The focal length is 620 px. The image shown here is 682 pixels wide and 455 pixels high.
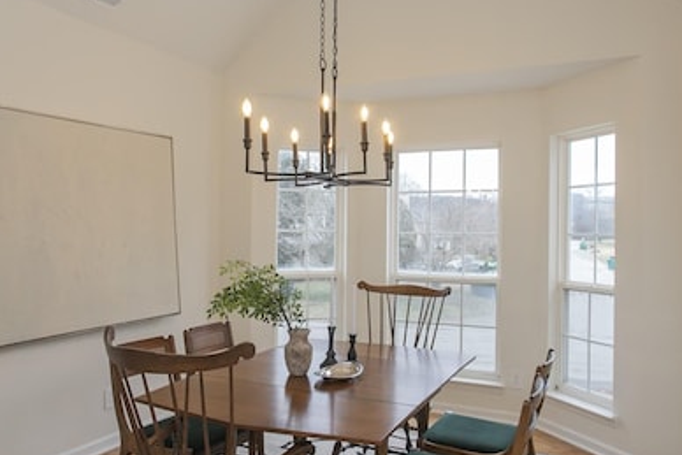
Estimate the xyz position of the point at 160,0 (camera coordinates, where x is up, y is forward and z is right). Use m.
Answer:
(1.40, 3.80, -1.12)

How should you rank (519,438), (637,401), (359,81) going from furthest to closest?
(359,81) > (637,401) > (519,438)

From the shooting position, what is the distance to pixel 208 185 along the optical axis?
4.66 m

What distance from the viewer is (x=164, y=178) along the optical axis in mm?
4148

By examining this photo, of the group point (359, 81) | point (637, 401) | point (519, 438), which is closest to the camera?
point (519, 438)

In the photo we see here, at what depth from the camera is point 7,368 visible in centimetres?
317

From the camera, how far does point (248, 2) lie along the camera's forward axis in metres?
4.30

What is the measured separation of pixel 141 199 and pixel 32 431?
4.90ft

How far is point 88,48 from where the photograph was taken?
3631mm

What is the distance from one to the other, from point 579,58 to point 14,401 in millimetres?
3718

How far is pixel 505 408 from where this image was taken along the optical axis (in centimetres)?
449

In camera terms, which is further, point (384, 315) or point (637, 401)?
point (384, 315)

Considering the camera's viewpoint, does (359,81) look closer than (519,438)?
No

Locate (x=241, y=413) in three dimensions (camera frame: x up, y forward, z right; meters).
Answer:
(-0.69, 2.26, -0.37)

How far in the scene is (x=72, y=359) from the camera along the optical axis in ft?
11.7

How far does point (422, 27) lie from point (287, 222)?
69.2 inches

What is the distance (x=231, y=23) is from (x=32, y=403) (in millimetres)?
2771

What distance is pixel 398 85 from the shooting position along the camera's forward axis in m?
4.29

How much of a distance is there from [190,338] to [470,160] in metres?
2.56

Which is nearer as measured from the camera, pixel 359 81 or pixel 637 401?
pixel 637 401

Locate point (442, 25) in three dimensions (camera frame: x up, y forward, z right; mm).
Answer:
(1320, 4064, 657)

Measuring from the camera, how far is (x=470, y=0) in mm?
3987

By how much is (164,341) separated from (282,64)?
2414 mm
